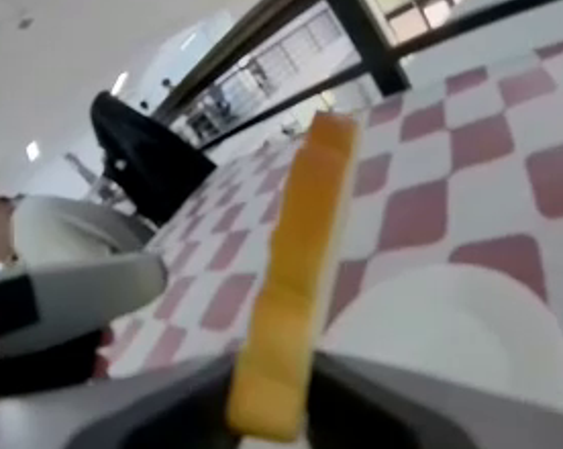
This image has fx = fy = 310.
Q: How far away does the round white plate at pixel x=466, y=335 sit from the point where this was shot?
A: 167 millimetres
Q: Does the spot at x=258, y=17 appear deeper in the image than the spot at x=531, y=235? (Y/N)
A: Y
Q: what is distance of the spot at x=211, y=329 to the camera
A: 331 millimetres
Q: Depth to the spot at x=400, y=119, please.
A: 415 millimetres
